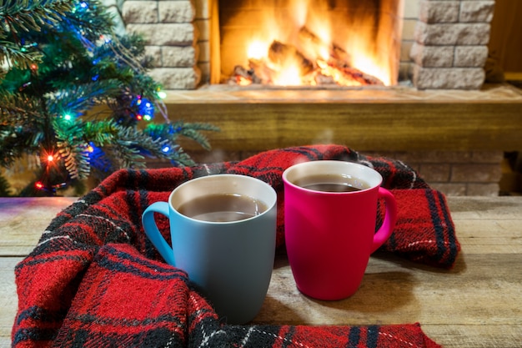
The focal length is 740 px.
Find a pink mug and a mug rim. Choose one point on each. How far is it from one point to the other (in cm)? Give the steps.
Pink mug: pixel (333, 225), depth ≈ 61.8 cm
Mug rim: pixel (226, 175), depth ≈ 65.4 cm
Offset in the image plane ≈ 10.0 cm
Depth offset = 65.4 − 61.8 = 3.6 cm
Total distance = √(offset in the image plane² + depth offset²) = √(10.0² + 3.6²) = 10.6 cm
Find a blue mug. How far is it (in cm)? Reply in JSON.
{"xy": [220, 239], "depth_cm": 57.6}
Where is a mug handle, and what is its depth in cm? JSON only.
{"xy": [388, 219], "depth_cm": 66.8}
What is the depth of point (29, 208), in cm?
82.5
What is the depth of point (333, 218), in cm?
61.5
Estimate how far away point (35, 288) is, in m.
0.58
